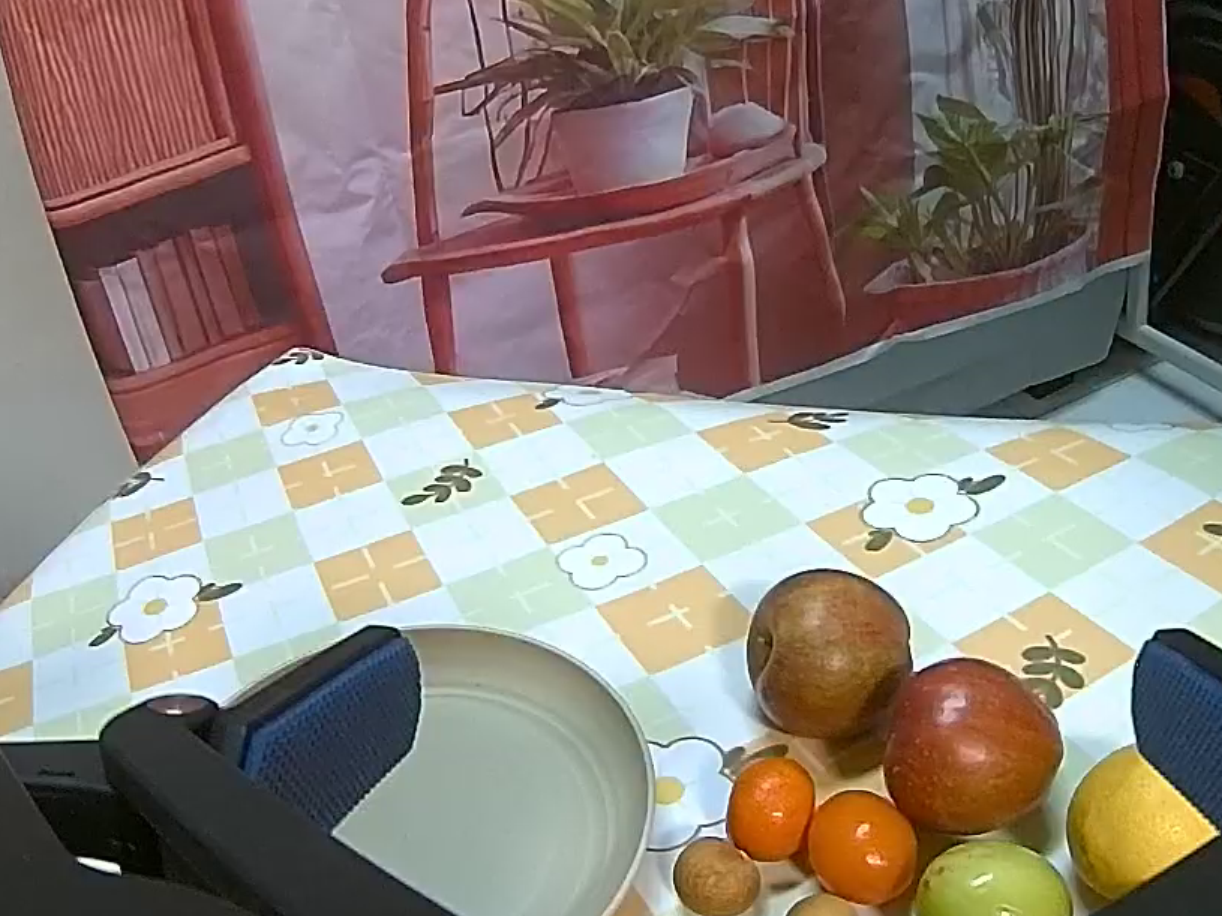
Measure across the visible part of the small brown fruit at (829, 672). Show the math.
True size ≈ 6.2 cm
Endpoints: (829, 570), (829, 738)
Size in the image = 738 - 570 = 168 px
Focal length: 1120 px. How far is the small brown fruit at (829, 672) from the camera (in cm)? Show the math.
Depth = focal length · true size / size in the image = 1120 · 6.2 / 168 = 41.3 cm
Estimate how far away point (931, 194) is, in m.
1.23
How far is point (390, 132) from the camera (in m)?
0.91
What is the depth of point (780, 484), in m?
0.57
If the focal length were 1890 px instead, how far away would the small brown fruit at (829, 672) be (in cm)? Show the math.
Depth = focal length · true size / size in the image = 1890 · 6.2 / 168 = 69.8 cm
